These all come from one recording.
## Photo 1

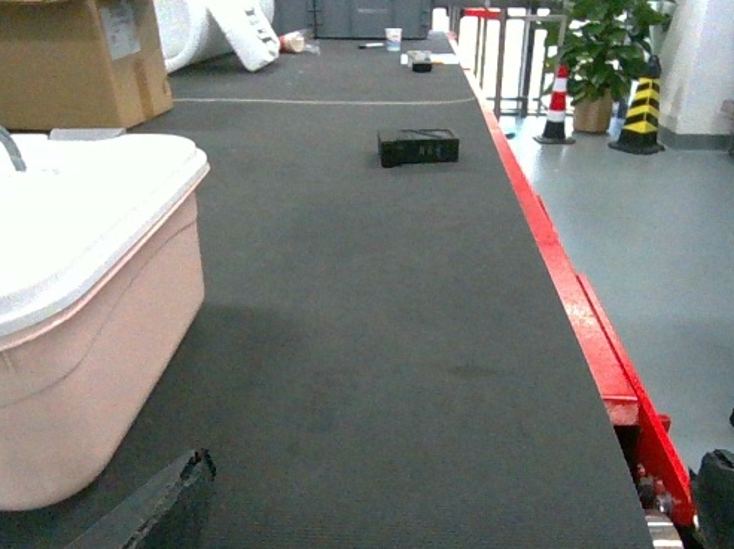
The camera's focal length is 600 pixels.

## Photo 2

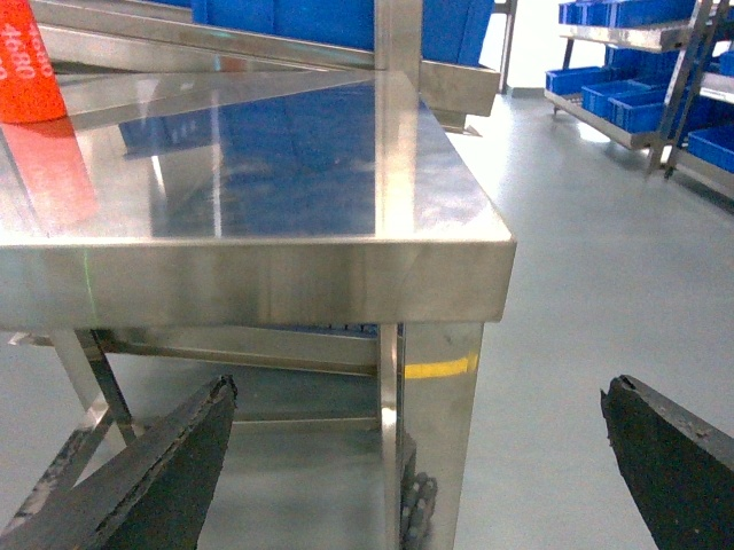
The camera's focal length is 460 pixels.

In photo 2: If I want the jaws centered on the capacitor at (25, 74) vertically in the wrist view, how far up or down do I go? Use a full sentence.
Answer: For the arm to point straight at the capacitor at (25, 74), its up/down shift in the gripper's own frame is 3.4 cm up.
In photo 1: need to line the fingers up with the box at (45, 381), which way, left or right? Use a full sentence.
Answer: In the photo, the box at (45, 381) is found to the left of the gripper.
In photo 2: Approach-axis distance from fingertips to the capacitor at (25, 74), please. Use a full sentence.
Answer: Looking down the gripper's axis, the fingertips are behind the capacitor at (25, 74) by 30.5 cm.
